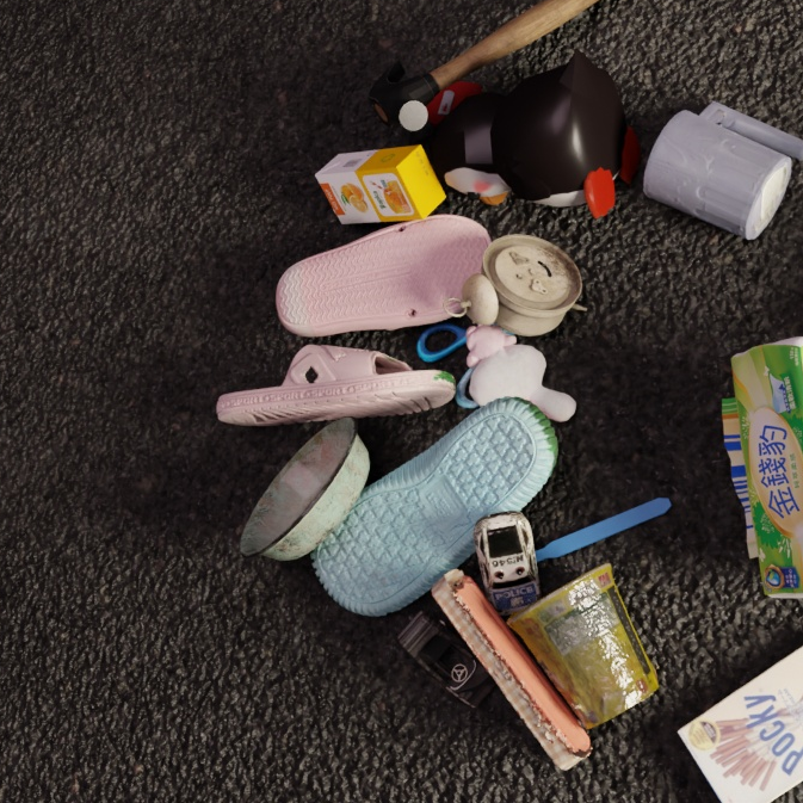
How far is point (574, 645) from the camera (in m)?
0.839
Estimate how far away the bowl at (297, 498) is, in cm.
99.5
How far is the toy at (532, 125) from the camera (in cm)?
101.5
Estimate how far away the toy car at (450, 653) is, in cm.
93.4
